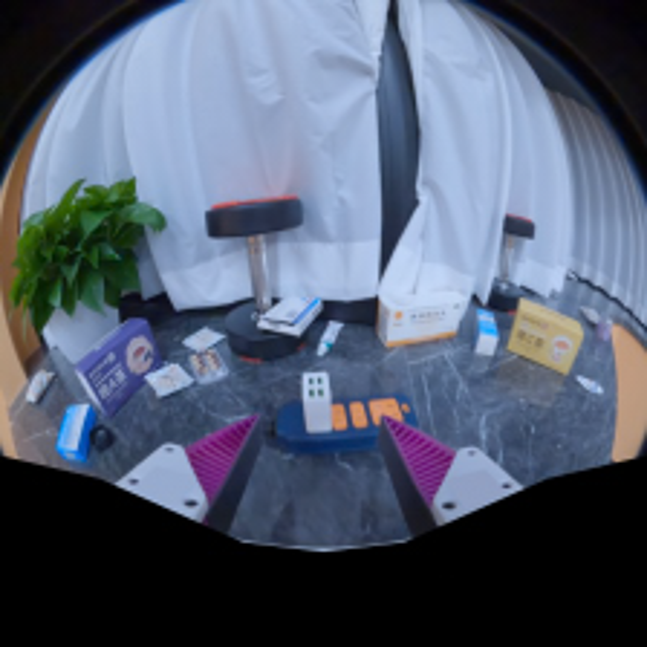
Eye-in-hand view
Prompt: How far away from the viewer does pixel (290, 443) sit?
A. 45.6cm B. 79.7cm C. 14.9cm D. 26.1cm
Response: D

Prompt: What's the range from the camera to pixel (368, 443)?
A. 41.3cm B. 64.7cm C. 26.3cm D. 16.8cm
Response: C

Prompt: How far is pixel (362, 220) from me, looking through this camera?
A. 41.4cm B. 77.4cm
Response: A

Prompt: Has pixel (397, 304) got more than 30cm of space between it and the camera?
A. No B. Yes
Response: B

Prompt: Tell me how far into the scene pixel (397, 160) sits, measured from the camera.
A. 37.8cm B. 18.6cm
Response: A

